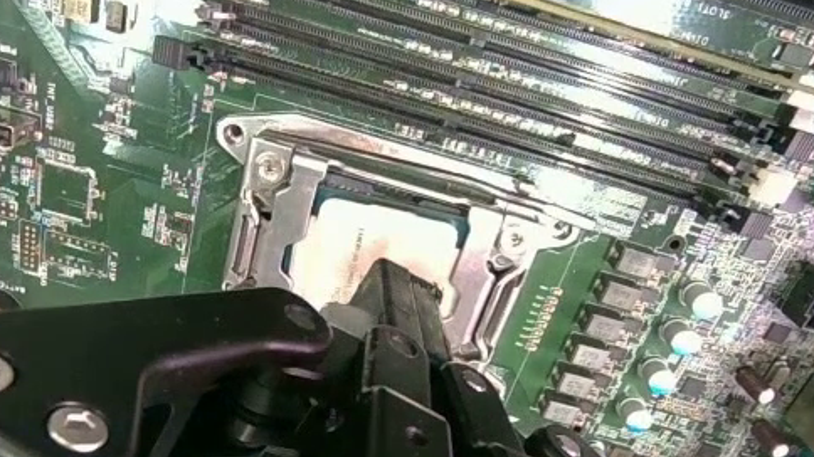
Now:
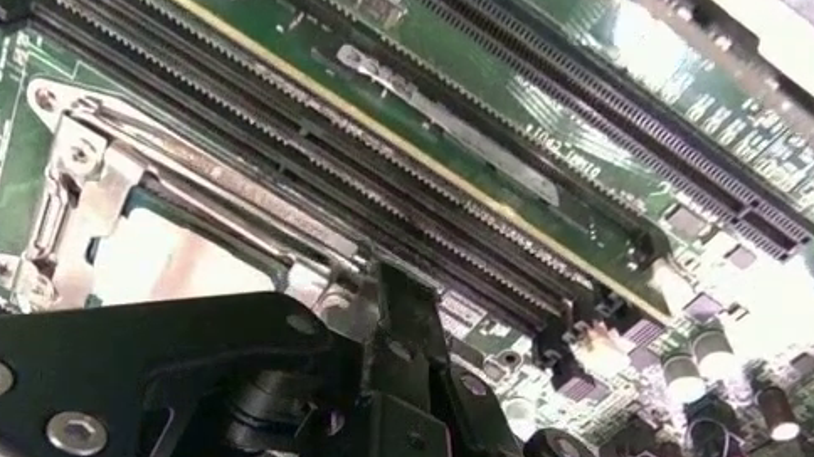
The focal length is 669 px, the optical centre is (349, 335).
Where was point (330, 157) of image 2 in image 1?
[485, 98]
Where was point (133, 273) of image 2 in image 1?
[325, 268]
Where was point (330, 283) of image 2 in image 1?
[503, 219]
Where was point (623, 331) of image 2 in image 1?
[783, 151]
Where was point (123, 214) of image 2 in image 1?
[313, 213]
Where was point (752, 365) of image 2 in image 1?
out of view
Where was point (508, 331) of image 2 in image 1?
[668, 215]
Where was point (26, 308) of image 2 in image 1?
hidden
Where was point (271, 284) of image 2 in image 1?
[455, 232]
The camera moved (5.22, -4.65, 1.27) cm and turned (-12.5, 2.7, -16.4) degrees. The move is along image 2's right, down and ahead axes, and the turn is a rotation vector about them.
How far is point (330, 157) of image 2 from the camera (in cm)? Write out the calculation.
Same point in image 1: (485, 98)
Lens distortion: small
Corrected for the turn = (485, 98) rotated by (12.5, -2.7, 16.4) degrees = (554, -26)
Parallax in x = 554 - 330 = 224 px
Pixels from centre = 554 - 349 = 205 px
Depth = (focal length * move right - pixels from centre * move ahead) / parallax = (669 * 5.22 - 205 * 1.27) / 224 = (3492.18 - 260.35) / 224 = 3231.83 / 224 = 14.4 cm
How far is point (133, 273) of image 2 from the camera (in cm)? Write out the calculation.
Same point in image 1: (325, 268)
Lens distortion: small
Corrected for the turn = (325, 268) rotated by (12.5, -2.7, 16.4) degrees = (334, 108)
Parallax in x = 334 - 133 = 201 px
Pixels from centre = 334 - 349 = -15 px
Depth = (focal length * move right - pixels from centre * move ahead) / parallax = (669 * 5.22 - (-15) * 1.27) / 201 = (3492.18 - (-19.05)) / 201 = 3511.23 / 201 = 17.5 cm
